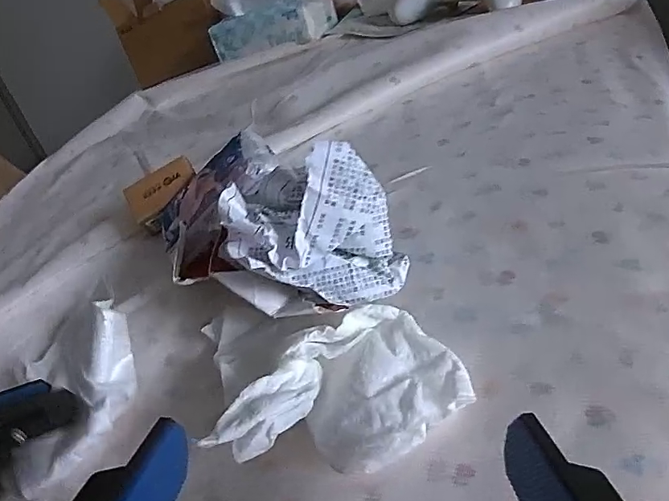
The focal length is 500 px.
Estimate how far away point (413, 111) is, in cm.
32.3
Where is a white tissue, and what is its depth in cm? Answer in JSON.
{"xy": [371, 384], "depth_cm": 16.2}
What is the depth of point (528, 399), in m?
0.15
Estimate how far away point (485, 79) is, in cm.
33.2
